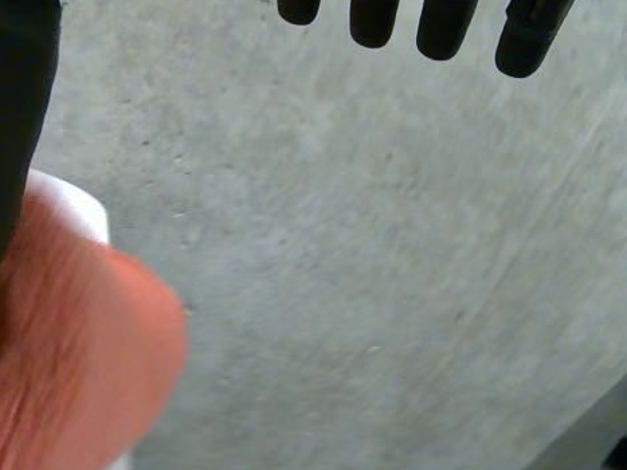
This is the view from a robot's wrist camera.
> Determine whether the spot at (x=216, y=133) is located at a distance greater than 100 cm from the camera. Answer yes or no.
No.
> Determine whether the spot at (x=547, y=208) is located at a distance greater than 30 cm from the camera. Answer yes or no.
Yes.
> Determine whether the spot at (x=526, y=124) is located at a distance greater than 30 cm from the camera. Answer yes or no.
Yes.
